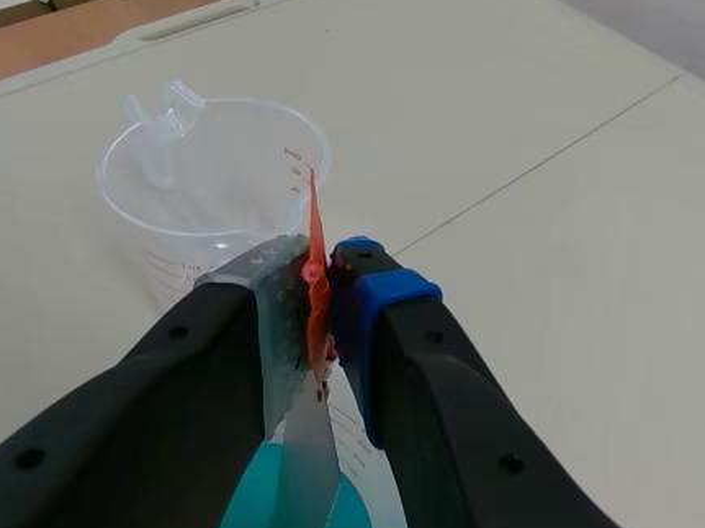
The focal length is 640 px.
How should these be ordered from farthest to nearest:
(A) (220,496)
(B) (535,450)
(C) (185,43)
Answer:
(C) (185,43) → (A) (220,496) → (B) (535,450)

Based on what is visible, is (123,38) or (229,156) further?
(123,38)

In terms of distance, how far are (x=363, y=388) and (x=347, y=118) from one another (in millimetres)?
347

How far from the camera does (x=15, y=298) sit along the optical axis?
0.329 metres

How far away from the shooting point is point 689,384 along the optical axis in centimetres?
31.4

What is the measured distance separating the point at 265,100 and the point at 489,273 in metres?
0.199

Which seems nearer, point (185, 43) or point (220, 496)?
point (220, 496)

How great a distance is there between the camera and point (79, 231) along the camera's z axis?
1.177 ft

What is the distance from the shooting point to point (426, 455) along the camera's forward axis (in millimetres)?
78

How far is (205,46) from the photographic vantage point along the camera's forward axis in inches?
18.63

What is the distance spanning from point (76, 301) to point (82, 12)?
0.718 metres

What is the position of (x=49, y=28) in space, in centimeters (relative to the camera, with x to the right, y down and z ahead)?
(-40.6, -31.6, 86.6)

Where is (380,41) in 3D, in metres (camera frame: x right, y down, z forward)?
(0.022, -0.173, 0.493)

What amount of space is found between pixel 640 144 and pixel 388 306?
39.4cm

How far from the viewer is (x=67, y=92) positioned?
431 millimetres

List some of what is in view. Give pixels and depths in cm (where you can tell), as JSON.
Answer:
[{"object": "orange handle", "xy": [316, 270], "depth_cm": 12.2}, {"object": "metal plate", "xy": [298, 473]}, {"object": "empty beaker", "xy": [206, 178]}]

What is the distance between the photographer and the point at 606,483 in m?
0.282

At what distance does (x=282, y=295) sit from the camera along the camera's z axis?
0.369 feet
